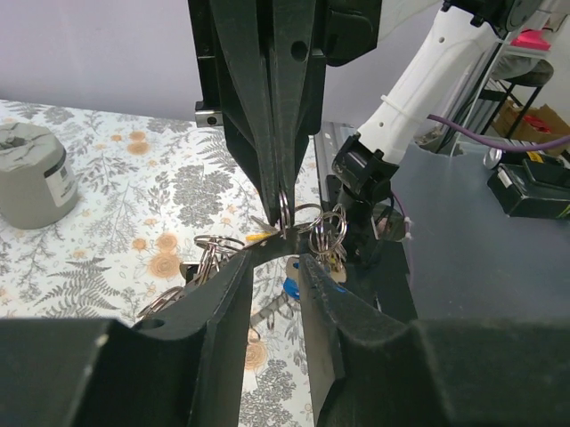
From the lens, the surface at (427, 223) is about 62.6 cm away.
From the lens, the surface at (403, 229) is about 60.1 cm away.
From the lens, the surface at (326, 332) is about 7.2 cm away.
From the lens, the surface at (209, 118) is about 21.5 cm away.
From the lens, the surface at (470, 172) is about 75.7 cm away.
